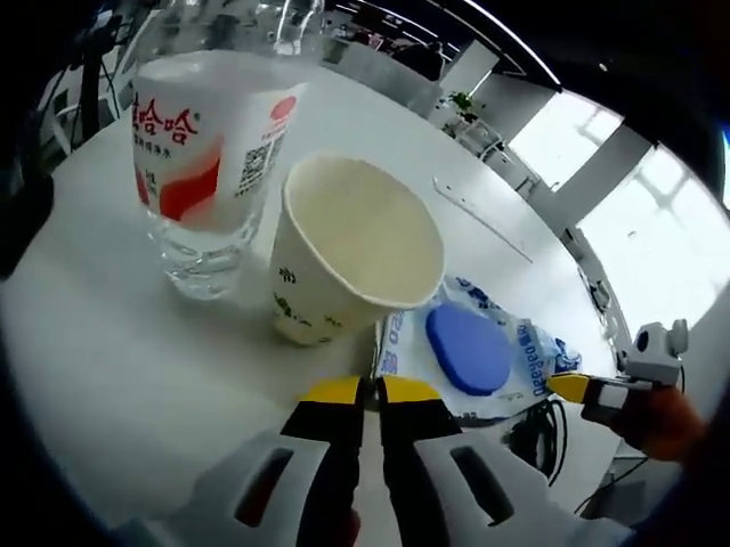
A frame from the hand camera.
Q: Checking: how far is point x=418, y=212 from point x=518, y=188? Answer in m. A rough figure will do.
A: 3.32 meters
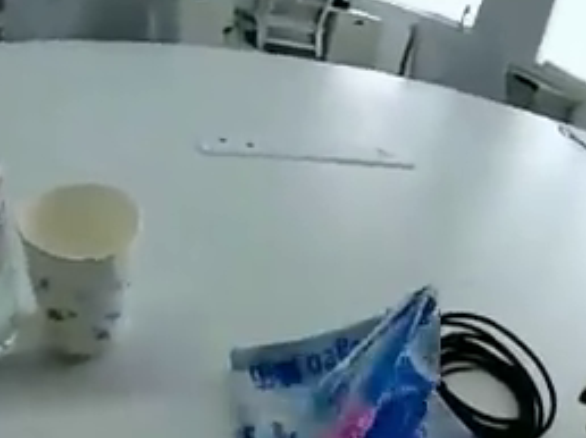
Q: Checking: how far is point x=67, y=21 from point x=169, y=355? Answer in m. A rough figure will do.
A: 0.96 meters
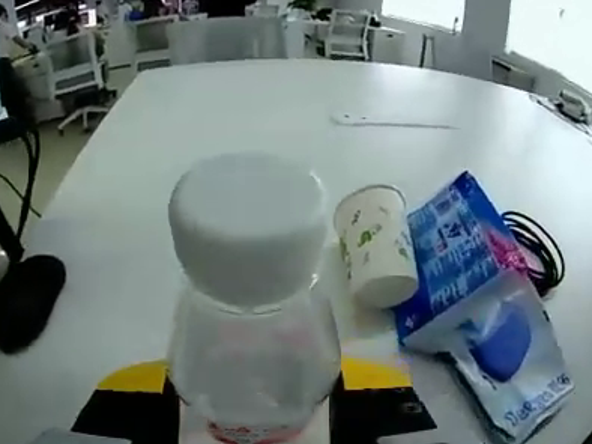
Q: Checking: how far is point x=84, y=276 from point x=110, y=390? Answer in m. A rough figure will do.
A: 0.22 meters
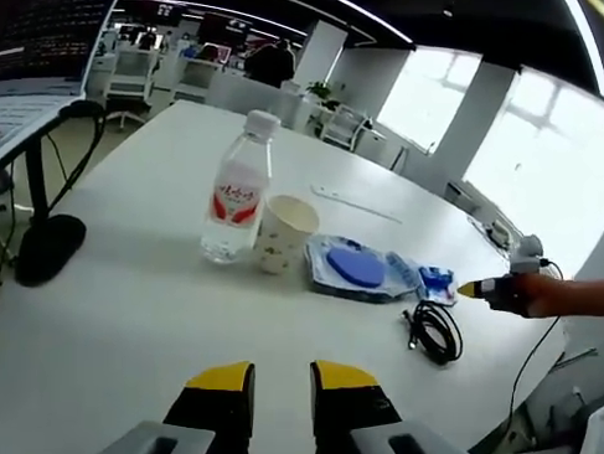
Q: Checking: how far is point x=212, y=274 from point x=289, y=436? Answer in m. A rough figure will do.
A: 0.19 meters
